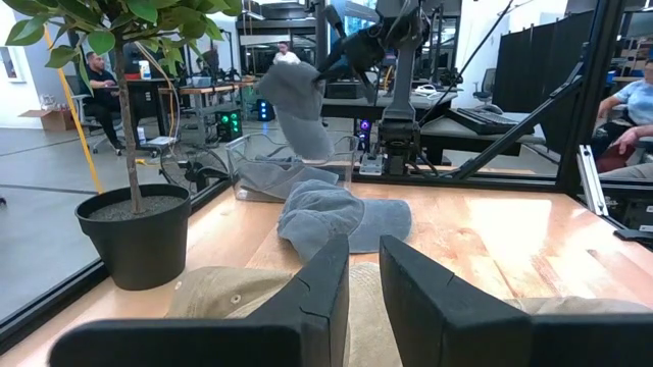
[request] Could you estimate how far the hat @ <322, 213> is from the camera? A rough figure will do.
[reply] 472 millimetres.
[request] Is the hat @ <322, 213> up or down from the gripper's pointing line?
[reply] Down.
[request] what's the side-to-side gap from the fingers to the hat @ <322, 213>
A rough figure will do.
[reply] Left 21 millimetres.
